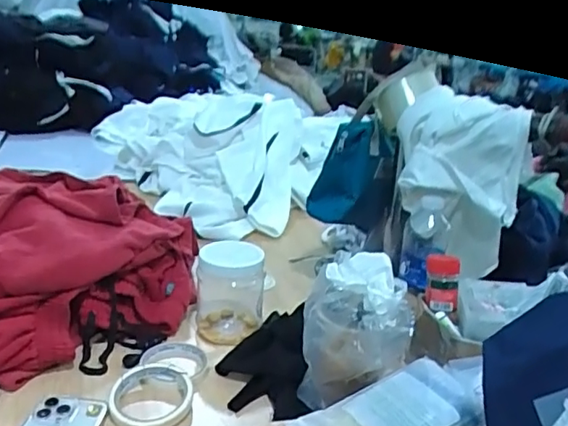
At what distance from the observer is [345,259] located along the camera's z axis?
0.59 m

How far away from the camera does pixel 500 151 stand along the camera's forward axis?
760 mm

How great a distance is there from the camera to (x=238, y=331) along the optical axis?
78.3 cm

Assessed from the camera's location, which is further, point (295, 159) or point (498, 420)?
point (295, 159)

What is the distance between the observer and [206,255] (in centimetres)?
76.8

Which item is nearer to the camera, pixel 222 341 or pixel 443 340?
pixel 443 340

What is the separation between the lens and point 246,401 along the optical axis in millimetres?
652

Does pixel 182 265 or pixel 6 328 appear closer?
pixel 6 328

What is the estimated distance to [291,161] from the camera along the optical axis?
128.4 cm

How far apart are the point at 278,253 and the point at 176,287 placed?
1.217 feet

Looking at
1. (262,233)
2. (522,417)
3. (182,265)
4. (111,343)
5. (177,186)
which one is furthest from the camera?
(177,186)

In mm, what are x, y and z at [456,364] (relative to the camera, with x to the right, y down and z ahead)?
(187, 165, 599)

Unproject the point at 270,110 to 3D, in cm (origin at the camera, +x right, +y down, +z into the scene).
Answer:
(-3.3, -24.7, 132.1)

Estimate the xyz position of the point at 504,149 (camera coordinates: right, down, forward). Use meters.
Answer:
(0.301, -0.087, 0.755)

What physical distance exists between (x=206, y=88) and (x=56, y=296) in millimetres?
2079

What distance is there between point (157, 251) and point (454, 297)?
41.4 cm

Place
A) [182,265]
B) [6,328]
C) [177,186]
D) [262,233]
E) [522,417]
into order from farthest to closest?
1. [177,186]
2. [262,233]
3. [182,265]
4. [6,328]
5. [522,417]

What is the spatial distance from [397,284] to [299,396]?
0.587ft

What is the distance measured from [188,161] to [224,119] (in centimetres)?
13.8

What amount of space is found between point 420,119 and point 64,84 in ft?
4.41

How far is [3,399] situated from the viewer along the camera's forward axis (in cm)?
62.2

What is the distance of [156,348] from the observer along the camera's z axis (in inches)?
28.81

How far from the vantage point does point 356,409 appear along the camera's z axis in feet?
1.77
